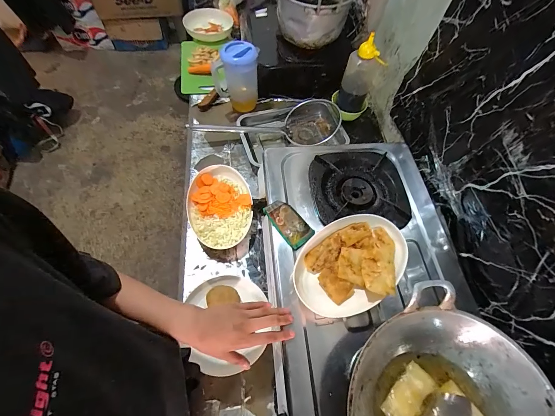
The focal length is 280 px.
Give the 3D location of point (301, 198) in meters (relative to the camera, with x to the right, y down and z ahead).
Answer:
(0.069, -0.028, 0.781)

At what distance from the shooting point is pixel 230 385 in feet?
1.779

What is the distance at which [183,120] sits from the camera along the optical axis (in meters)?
2.068

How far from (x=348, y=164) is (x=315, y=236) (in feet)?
0.799

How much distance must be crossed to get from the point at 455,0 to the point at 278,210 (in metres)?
0.568

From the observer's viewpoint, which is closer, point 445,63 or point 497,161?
point 497,161

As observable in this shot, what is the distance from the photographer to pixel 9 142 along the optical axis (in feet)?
5.442

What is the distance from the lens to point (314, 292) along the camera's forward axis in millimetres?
502

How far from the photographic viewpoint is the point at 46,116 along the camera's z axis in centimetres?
180.5

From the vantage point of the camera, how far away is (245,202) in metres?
0.693

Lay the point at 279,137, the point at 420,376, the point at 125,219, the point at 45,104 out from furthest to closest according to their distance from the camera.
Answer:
1. the point at 45,104
2. the point at 125,219
3. the point at 279,137
4. the point at 420,376

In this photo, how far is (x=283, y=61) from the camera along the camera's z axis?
89.5 cm

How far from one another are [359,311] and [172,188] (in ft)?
5.230

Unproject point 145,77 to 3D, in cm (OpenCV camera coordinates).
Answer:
(-116.6, -114.9, 243.2)

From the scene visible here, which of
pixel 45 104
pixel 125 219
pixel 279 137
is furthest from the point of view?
pixel 45 104

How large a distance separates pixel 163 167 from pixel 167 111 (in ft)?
1.668

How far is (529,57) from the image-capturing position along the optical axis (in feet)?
1.425

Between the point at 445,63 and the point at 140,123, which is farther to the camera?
the point at 140,123

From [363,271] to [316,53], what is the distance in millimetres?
716

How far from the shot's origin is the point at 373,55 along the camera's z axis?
0.737 m

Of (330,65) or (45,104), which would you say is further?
(45,104)

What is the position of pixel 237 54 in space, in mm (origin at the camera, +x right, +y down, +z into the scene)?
(-112, -430, 770)

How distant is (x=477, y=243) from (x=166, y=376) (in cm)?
60.4
